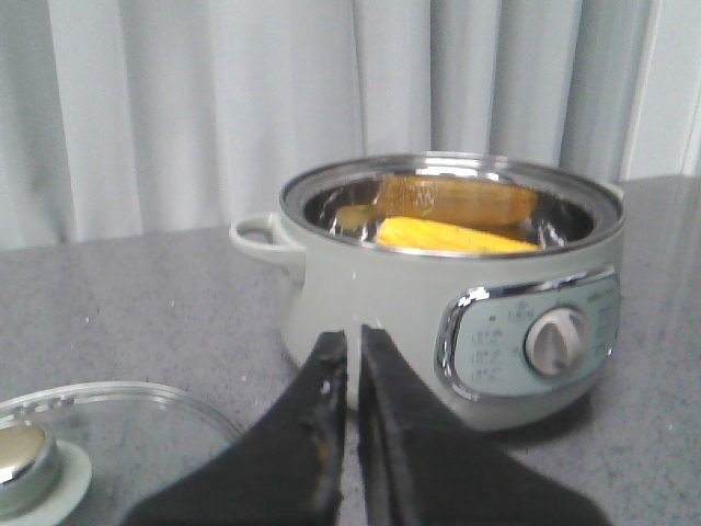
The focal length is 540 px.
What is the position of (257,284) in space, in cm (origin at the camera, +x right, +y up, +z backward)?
(-10.0, -4.6, -57.5)

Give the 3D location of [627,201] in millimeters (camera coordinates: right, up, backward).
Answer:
(436, 63, -862)

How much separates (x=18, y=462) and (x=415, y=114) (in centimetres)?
59.6

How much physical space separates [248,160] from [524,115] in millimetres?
420

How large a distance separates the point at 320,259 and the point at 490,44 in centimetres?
52.9

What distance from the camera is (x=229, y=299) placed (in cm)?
54.2

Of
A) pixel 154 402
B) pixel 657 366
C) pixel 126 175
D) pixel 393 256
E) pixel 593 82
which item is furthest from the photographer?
pixel 593 82

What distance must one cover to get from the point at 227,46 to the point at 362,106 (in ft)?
0.606

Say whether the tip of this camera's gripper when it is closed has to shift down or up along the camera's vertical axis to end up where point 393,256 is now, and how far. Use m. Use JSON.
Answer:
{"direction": "up", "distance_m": 0.024}

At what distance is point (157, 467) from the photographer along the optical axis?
1.116ft

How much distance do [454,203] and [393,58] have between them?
29.1 centimetres

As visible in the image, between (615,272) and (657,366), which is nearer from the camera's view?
(615,272)

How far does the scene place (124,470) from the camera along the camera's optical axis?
0.337 metres

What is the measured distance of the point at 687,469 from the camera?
0.344 metres

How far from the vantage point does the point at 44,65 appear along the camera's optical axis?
594 millimetres

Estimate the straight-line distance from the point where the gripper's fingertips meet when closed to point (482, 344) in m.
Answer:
0.201

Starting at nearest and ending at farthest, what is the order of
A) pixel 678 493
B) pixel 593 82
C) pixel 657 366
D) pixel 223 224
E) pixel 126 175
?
pixel 678 493 → pixel 657 366 → pixel 126 175 → pixel 223 224 → pixel 593 82

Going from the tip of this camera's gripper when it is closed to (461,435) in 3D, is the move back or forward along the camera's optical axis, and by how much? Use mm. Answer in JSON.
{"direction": "back", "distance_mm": 44}

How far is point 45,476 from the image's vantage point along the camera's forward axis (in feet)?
0.882

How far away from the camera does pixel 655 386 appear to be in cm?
42.4

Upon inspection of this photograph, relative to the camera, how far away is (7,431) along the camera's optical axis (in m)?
0.280

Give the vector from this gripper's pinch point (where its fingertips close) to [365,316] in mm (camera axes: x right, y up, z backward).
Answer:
(9, -11, -203)

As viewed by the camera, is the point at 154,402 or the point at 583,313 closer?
the point at 583,313

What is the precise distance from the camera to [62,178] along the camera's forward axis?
2.103 feet

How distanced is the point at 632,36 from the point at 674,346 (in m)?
0.538

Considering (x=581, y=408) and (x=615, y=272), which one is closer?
(x=615, y=272)

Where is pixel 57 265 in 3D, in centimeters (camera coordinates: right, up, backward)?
(-33.0, -2.8, -61.2)
